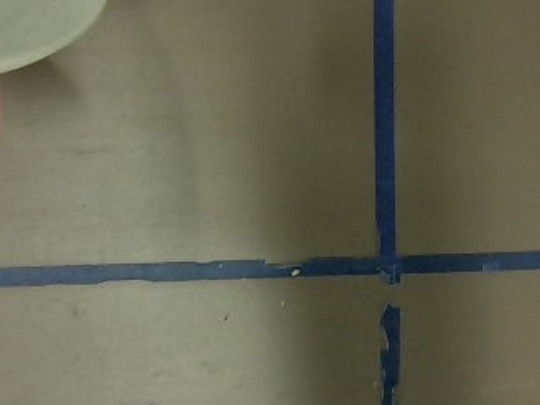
What is the true 3D distance from point (x=455, y=392) to point (x=2, y=209), in mm? Digits only. 250
Guess how far point (x=455, y=392) is from the lens. Use mm. Digits only. 409
What is the direct line distance between point (x=402, y=259) and point (x=308, y=30), in mm? Digits only. 126
What distance separates point (x=2, y=209) from the camera, in mm? Digits only. 385
Find the distance between point (x=341, y=102) and the camera. Use mm. Digits only. 371
depth of point (x=402, y=259)
Use mm. Digits only. 390
Work out how far point (x=341, y=102) is from point (x=260, y=117). Use mm. Digits only. 40
Judge whether point (x=232, y=203) lies more than 170 mm away from the camera. yes
